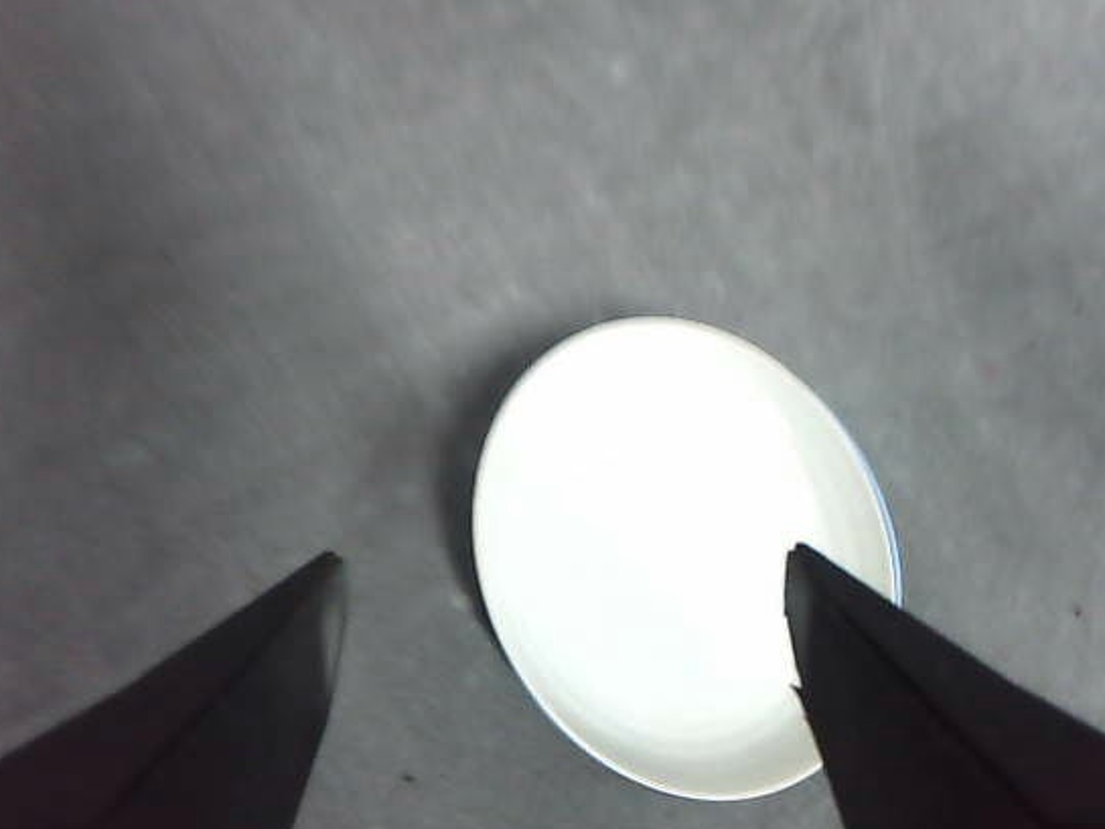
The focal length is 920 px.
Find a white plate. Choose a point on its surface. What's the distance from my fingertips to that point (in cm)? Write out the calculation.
Where the fingertips would meet: pixel (576, 575), depth ≈ 12.3 cm
White plate: pixel (659, 463), depth ≈ 42.9 cm
Forward = object depth − fingertip depth = 42.9 − 12.3 = 30.6 cm
Right of the fingertips ≈ 4.2 cm
Down from the fingertips ≈ 2.1 cm
Total distance = √(forward² + right² + down²) = √(30.6² + 4.2² + 2.1²) = 31.0 cm
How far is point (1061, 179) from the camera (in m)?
0.592
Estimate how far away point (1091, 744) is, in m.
0.076
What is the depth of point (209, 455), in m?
0.380
